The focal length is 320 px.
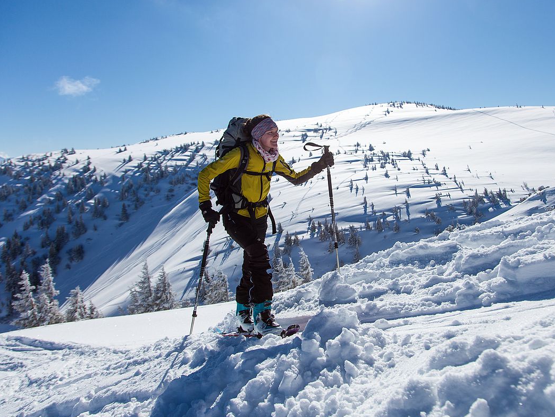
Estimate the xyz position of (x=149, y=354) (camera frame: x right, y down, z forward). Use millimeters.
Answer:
(-1829, 2086, 4522)

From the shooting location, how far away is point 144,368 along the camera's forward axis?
4085 millimetres

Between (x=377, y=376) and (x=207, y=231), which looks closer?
(x=377, y=376)

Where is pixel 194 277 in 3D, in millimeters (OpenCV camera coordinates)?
(-14769, 12191, 56403)

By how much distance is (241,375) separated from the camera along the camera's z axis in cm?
298

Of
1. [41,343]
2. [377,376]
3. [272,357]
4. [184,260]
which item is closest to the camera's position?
[377,376]

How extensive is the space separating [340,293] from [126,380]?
3321mm

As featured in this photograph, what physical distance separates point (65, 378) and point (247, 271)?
3296 millimetres

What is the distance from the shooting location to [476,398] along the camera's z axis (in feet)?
5.82

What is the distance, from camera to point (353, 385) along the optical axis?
97.1 inches

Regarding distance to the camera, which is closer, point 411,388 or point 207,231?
point 411,388

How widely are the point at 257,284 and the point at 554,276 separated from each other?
3437mm

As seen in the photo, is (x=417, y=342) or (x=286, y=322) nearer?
(x=417, y=342)

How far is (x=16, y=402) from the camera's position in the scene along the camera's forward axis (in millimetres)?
4493

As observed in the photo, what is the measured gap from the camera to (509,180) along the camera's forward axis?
214 ft

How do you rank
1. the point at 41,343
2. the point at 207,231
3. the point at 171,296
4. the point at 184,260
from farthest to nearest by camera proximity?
1. the point at 184,260
2. the point at 171,296
3. the point at 41,343
4. the point at 207,231

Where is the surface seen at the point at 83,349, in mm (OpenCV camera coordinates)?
(-3650, 2648, 5947)

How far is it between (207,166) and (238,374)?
2629 millimetres

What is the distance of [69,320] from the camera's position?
29.4 meters

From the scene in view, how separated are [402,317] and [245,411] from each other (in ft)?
7.83

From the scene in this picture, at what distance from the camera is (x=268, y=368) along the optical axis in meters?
2.95

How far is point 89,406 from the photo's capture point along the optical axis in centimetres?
343

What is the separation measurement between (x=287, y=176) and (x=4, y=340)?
7.44m
